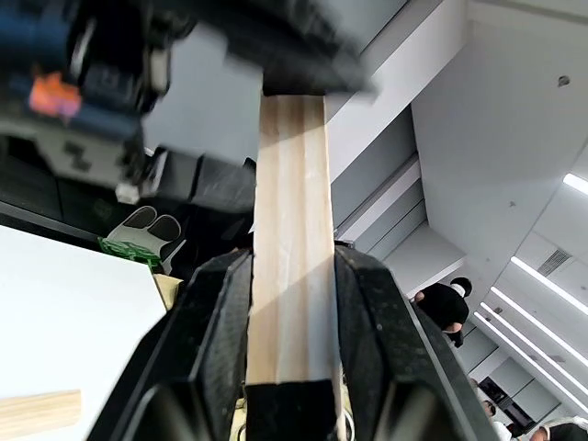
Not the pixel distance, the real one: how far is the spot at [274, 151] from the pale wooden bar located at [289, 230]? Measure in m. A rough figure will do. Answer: 0.03 m
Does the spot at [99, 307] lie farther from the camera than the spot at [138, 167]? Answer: Yes
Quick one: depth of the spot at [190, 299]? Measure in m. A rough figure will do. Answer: 0.06 m
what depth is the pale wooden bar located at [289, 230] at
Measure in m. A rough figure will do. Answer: 0.10 m
